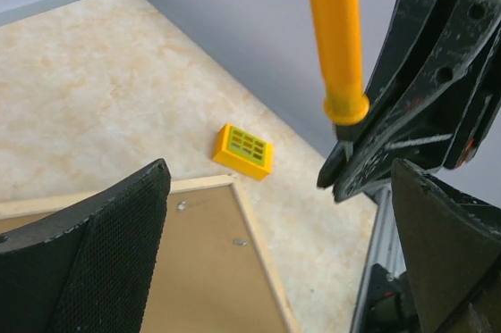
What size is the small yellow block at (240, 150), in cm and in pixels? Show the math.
Actual size ≈ 10.6 cm
Endpoints: (216, 140), (272, 164)
Apparent size = √((272 − 216)² + (164 − 140)²) = 61 px
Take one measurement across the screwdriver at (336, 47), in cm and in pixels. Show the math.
Actual size ≈ 1.5 cm
Endpoints: (318, 49), (361, 46)
Apparent size = √((361 − 318)² + (49 − 46)²) = 43 px
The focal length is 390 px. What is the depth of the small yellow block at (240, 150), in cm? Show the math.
Distance from the camera = focal length × actual size ÷ apparent size = 390 × 10.6 ÷ 61 = 67.8 cm
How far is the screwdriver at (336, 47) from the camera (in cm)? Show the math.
Distance from the camera = focal length × actual size ÷ apparent size = 390 × 1.5 ÷ 43 = 13.6 cm
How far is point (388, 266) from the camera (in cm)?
74.7
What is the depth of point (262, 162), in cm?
66.8
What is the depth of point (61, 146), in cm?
50.8
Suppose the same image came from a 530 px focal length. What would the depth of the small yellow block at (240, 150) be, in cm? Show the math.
Distance from the camera = focal length × actual size ÷ apparent size = 530 × 10.6 ÷ 61 = 92.1 cm
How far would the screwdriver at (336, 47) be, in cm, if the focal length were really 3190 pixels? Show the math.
Distance from the camera = focal length × actual size ÷ apparent size = 3190 × 1.5 ÷ 43 = 111.3 cm
